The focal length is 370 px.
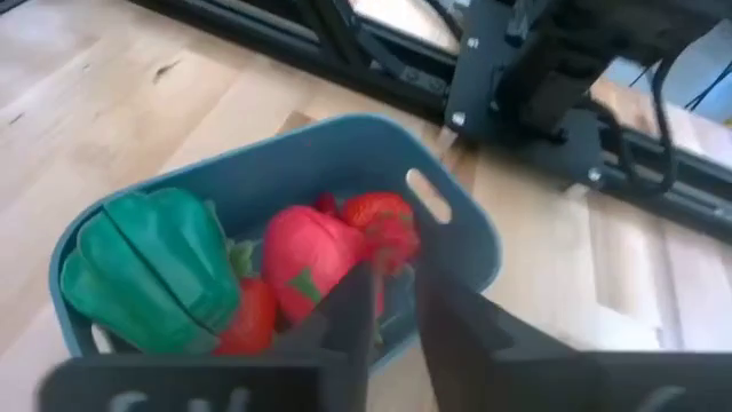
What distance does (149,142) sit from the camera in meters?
0.218

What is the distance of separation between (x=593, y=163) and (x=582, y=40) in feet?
0.300

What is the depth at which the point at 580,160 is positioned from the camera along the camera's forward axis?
0.269 metres

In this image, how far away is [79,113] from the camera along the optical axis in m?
0.217

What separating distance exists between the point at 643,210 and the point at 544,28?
0.173 metres

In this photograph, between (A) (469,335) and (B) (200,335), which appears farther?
(B) (200,335)

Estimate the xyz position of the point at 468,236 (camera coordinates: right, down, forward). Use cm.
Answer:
(4.9, 1.3, 17.4)

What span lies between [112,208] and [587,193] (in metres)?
0.308

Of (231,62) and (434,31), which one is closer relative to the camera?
(231,62)

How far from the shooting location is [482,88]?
0.287m

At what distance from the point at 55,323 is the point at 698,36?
33.7 centimetres

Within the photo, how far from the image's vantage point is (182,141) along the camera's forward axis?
22.4 cm

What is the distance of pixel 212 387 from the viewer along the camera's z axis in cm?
3.5

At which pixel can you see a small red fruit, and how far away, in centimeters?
(387,229), 17.2 centimeters

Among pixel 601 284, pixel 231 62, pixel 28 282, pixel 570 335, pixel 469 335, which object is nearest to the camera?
pixel 469 335

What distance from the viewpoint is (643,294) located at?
247mm

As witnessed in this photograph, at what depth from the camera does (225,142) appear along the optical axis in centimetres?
23.1

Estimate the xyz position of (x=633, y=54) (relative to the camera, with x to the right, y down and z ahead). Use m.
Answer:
(0.159, -0.090, 0.217)
